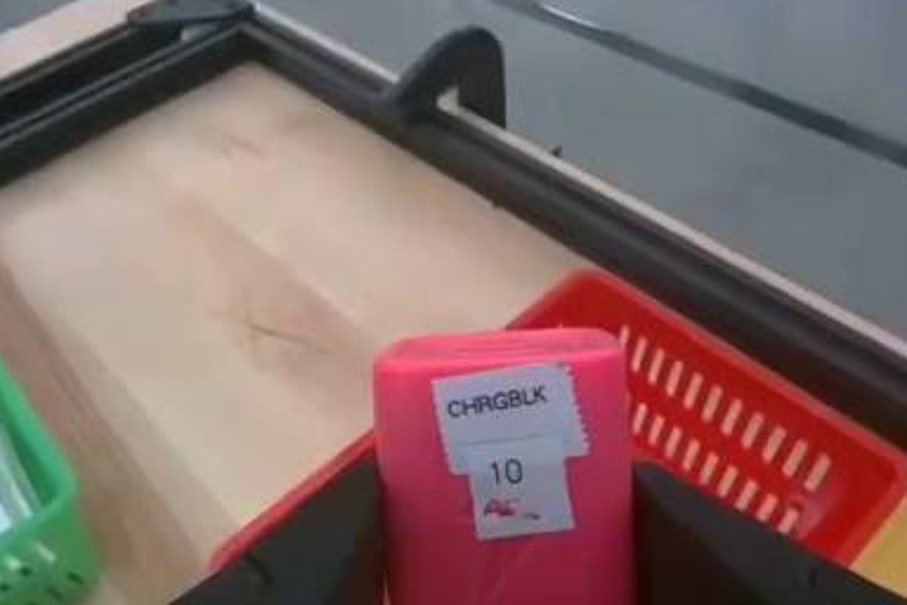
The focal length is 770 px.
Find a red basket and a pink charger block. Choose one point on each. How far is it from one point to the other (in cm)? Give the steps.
Red basket: pixel (726, 424), depth ≈ 23.5 cm
Pink charger block: pixel (501, 402), depth ≈ 8.9 cm
Offset in the image plane ≈ 8.4 cm
Depth offset = 23.5 - 8.9 = 14.6 cm
Straight-line distance = sqrt(offset in the image plane^2 + depth offset^2) = sqrt(8.4^2 + 14.6^2) = 16.8 cm
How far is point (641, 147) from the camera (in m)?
1.761
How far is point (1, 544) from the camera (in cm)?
21.2
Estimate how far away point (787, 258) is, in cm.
148.4
